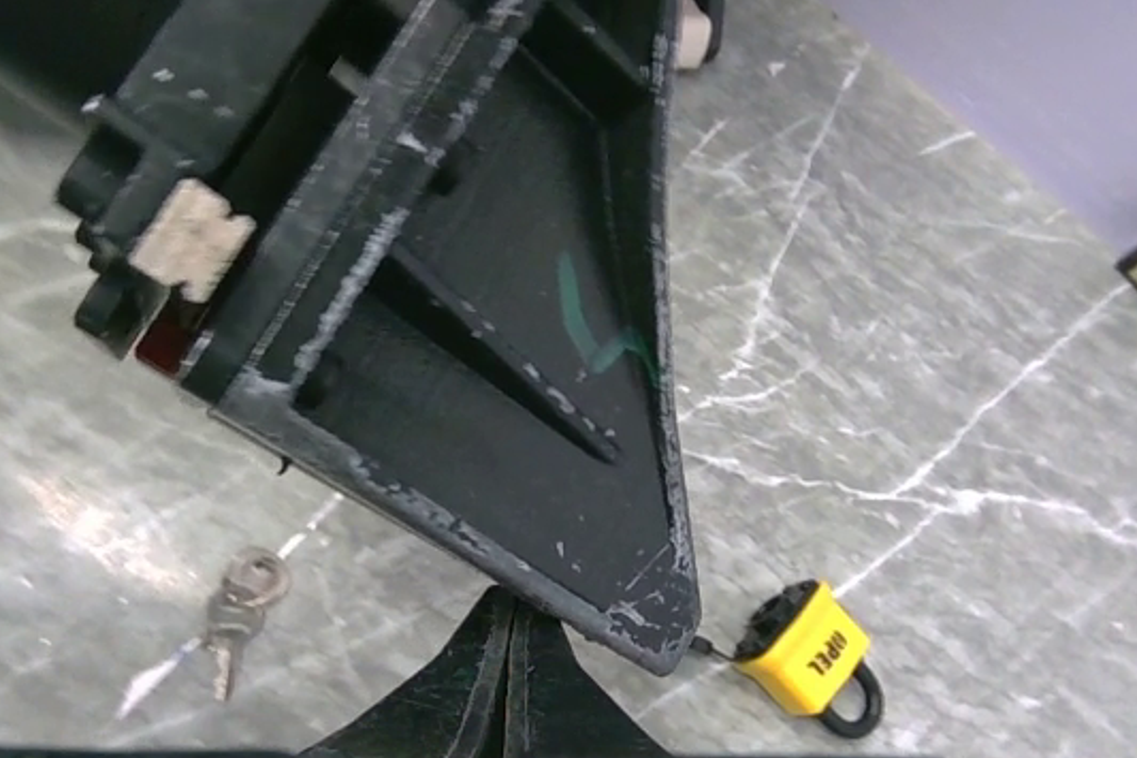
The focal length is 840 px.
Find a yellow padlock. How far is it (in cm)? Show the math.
Location: (807, 648)
Endpoints: (761, 606), (877, 722)
Size in the image = sqrt((877 - 761)**2 + (722 - 606)**2) = 164 px
Actual size ~ 7.0 cm
Distance from the camera = focal length * actual size / size in the image = 840 * 7.0 / 164 = 35.9 cm
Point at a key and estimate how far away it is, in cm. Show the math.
Location: (227, 616)
Endpoints: (207, 606), (258, 633)
Size in the image = sqrt((258 - 207)**2 + (633 - 606)**2) = 58 px
Actual size ~ 2.0 cm
Distance from the camera = focal length * actual size / size in the image = 840 * 2.0 / 58 = 29.0 cm
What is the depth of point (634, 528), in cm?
12.5
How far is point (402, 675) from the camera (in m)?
0.31
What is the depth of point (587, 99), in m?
0.11
